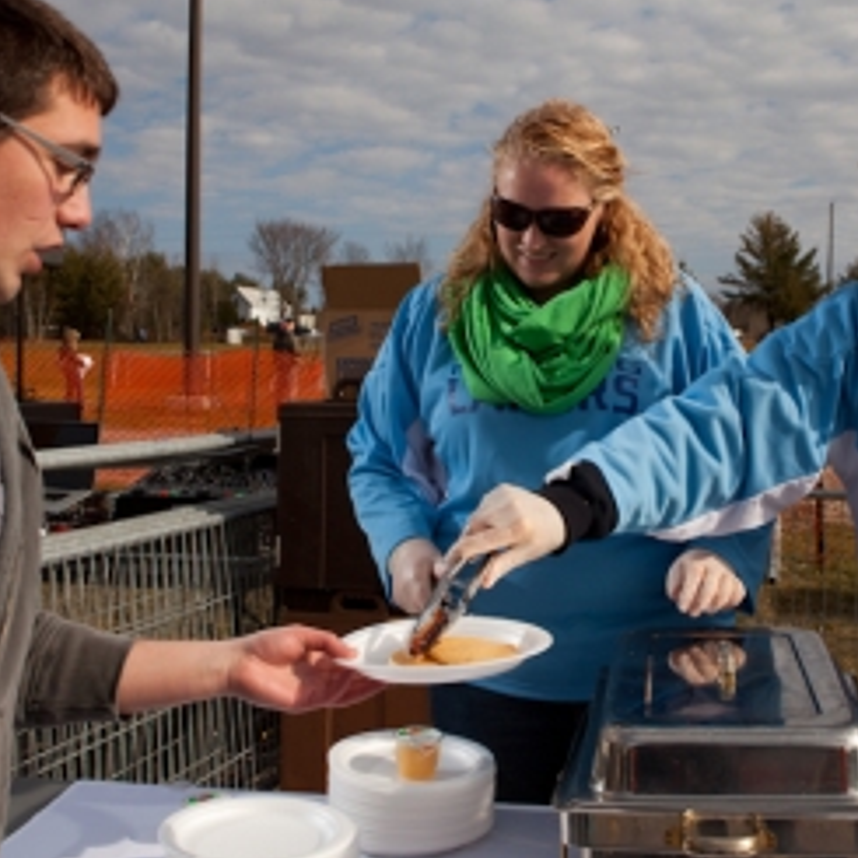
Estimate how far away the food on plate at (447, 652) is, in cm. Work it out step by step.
Opposite edges: (396, 651), (518, 651)
Physical size ≈ 19.5 cm
Size in the image = 518 − 396 = 122 px
Focal length ≈ 1250 px
Distance = focal length × physical size / size in the image = 1250 × 19.5 / 122 = 199.8 cm
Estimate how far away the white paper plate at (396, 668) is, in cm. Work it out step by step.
Opposite edges: (352, 655), (551, 644)
Physical size ≈ 33.4 cm
Size in the image = √((551 − 352)² + (655 − 644)²) = 199 px
Distance = focal length × physical size / size in the image = 1250 × 33.4 / 199 = 209.8 cm
